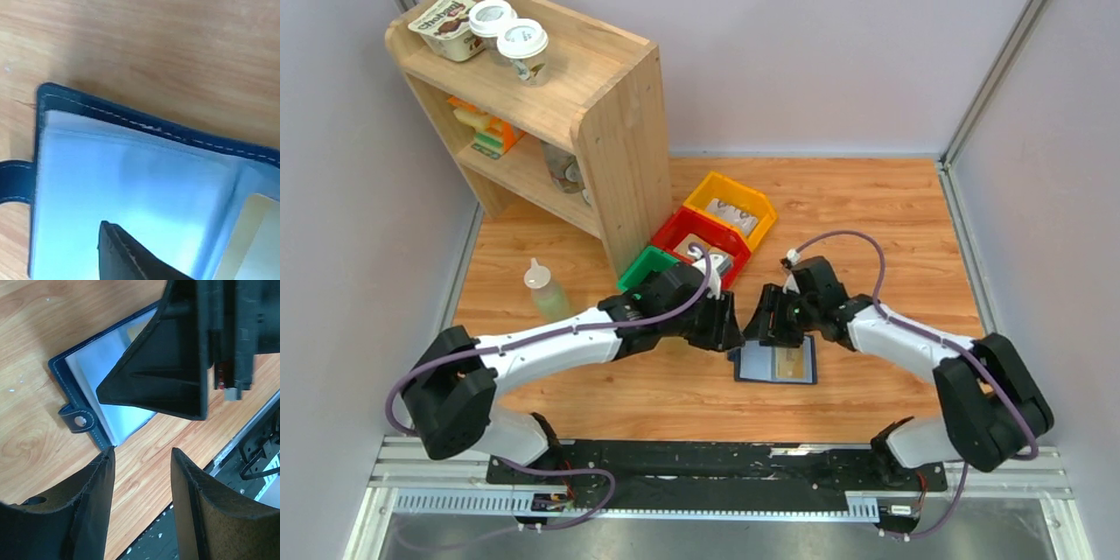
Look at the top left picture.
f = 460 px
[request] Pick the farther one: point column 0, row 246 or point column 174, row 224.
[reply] That would be point column 0, row 246.
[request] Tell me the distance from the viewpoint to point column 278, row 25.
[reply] It's about 0.136m away.
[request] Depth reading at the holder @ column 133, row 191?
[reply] The depth is 0.154m.
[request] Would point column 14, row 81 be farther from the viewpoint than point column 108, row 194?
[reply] yes
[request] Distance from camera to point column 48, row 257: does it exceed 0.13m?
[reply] yes
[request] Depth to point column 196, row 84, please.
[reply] Estimated at 0.152m.
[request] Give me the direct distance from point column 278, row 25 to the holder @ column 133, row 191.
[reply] They're about 0.064m apart.
